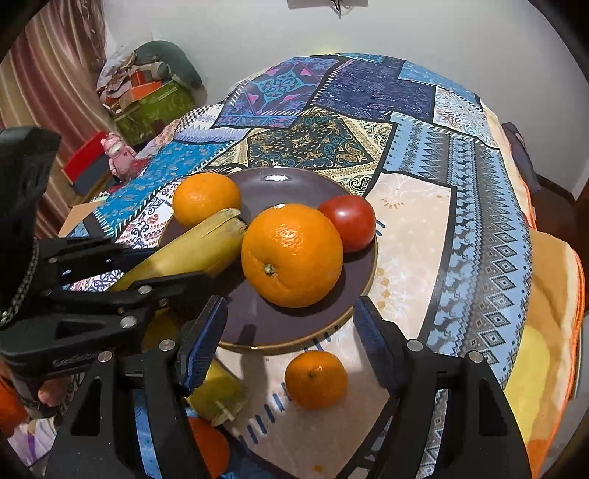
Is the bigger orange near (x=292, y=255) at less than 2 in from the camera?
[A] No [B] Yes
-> A
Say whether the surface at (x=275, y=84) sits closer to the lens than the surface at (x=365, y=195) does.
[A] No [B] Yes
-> A
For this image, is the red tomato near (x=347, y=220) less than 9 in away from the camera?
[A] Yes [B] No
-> A
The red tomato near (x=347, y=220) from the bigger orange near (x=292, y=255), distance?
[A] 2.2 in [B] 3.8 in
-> A
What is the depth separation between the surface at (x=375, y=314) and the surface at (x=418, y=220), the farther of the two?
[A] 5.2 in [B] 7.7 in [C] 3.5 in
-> C
